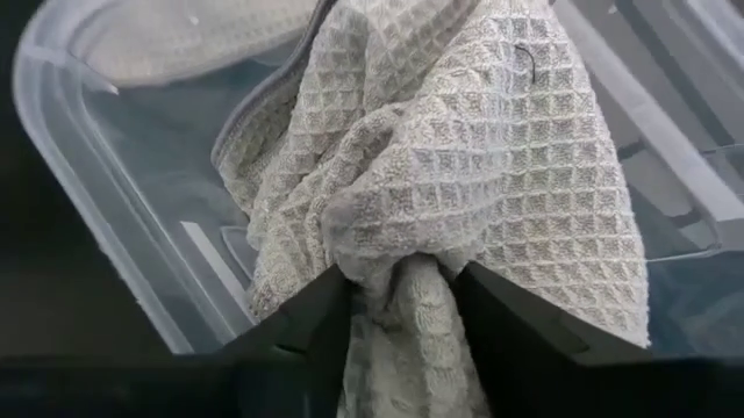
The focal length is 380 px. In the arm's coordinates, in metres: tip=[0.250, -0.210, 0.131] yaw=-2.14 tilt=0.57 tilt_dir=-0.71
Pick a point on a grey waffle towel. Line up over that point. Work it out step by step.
Grey waffle towel: pixel (464, 199)
Spot straight below the gripper: (409, 274)
Gap right in the picture ≈ 0.008 m
Gap up in the picture ≈ 0.016 m
Picture right, in the arm's axes = (cos(yaw), sin(yaw)) = (cos(-2.14), sin(-2.14)) = (-0.539, -0.842)
Picture up, in the arm's axes = (-sin(yaw), cos(yaw)) = (0.842, -0.539)
Move = gap right · picture right + gap up · picture up = 0.008 · (-0.539, -0.842) + 0.016 · (0.842, -0.539) = (0.009, -0.015) m
Goal = tip + move = (0.250, -0.210) + (0.009, -0.015) = (0.259, -0.225) m
Length of the move = √(0.009² + (-0.015)²) = 0.017 m
Lined up already (within 0.02 m)? 0.017 < 0.02, so yes
